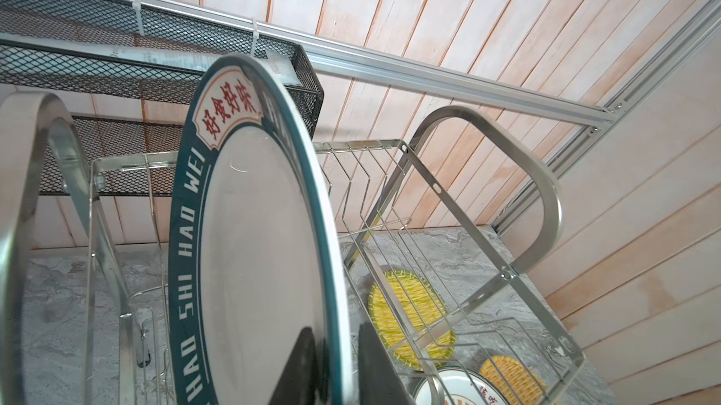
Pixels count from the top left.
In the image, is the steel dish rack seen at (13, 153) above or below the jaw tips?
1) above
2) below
1) above
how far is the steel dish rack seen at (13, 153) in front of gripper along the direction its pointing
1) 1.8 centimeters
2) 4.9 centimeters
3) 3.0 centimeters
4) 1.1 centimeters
3) 3.0 centimeters
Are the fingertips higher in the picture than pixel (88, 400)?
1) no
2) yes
2) yes
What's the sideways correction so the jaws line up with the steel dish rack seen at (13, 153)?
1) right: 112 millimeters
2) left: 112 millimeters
2) left: 112 millimeters
